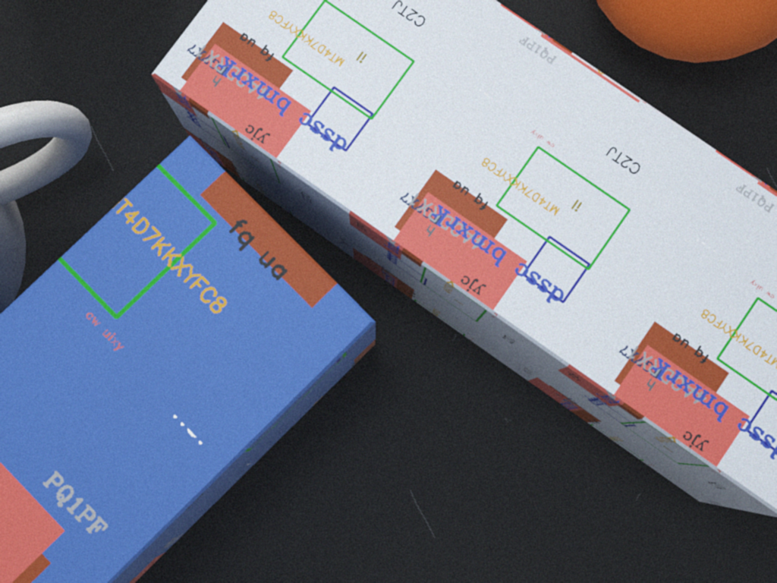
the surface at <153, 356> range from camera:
11.2 inches
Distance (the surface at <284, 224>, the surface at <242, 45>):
3.2 inches
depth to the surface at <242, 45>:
11.5 inches
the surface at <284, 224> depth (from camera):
14.2 inches
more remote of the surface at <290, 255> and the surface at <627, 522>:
The surface at <627, 522>
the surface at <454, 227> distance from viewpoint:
11.3 inches
